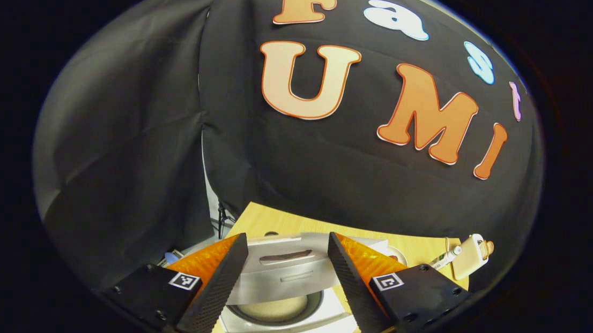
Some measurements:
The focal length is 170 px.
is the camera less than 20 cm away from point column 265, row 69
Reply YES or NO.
NO.
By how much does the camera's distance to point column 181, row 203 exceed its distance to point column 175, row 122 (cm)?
Around 17.0 cm.
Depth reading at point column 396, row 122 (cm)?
Around 43.1 cm.
